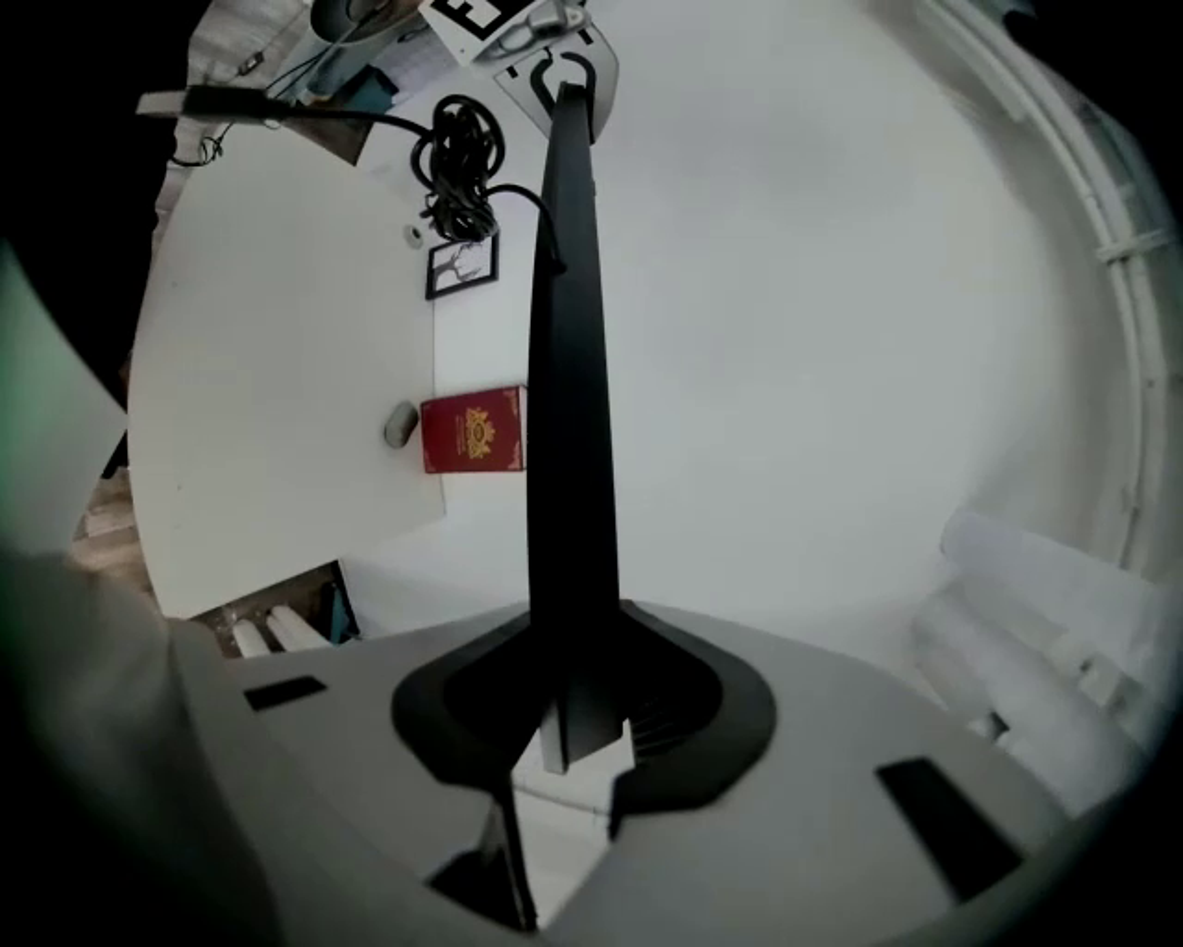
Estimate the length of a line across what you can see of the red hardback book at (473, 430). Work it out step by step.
True size ~ 16.7 cm
Endpoints: (472, 392), (475, 469)
Size in pixels = sqrt((475 - 472)**2 + (469 - 392)**2) = 77 px
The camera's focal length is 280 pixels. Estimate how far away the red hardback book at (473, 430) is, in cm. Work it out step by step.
Depth = focal length * true size / size in pixels = 280 * 16.7 / 77 = 60.7 cm
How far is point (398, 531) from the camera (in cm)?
52.4
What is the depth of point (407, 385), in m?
0.559
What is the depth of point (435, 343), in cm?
62.4
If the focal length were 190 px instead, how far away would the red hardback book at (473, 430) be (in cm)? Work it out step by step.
Depth = focal length * true size / size in pixels = 190 * 16.7 / 77 = 41.2 cm
